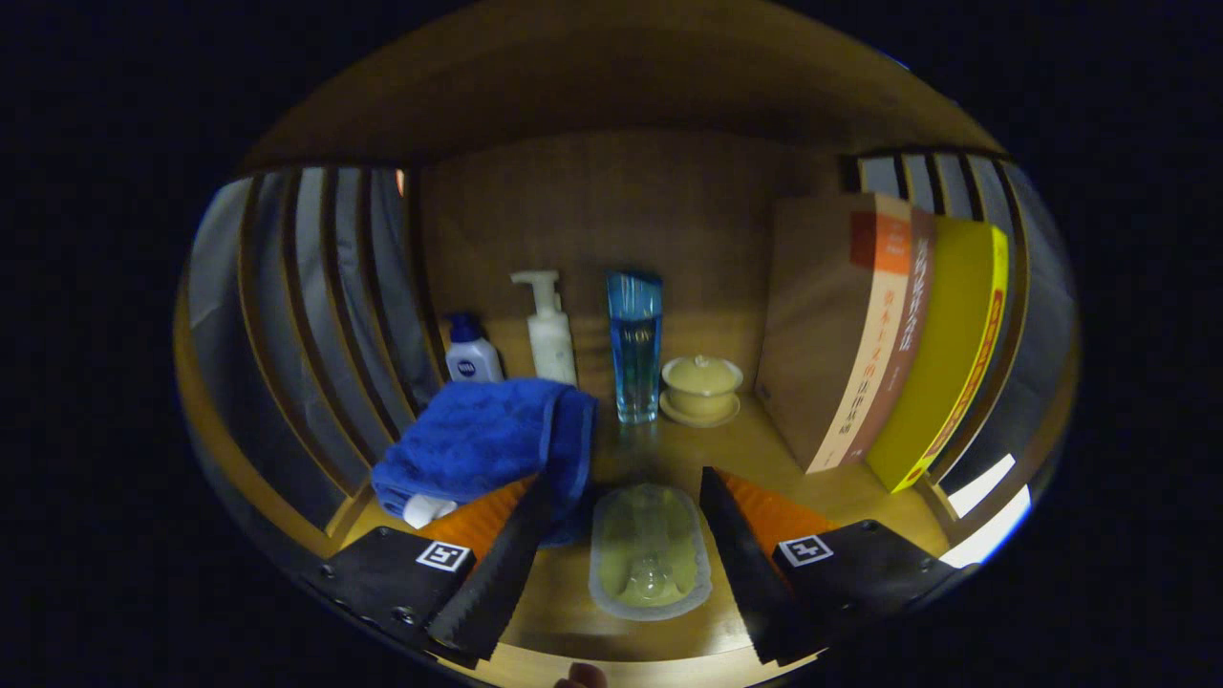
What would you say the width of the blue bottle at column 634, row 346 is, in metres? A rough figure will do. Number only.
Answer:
0.05
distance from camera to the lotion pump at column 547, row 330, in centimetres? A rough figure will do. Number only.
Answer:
34
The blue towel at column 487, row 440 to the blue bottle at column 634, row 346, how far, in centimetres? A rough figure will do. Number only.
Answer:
17
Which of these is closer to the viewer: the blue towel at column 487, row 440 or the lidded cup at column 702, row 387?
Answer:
blue towel
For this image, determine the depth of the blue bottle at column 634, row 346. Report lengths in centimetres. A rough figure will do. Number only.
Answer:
31
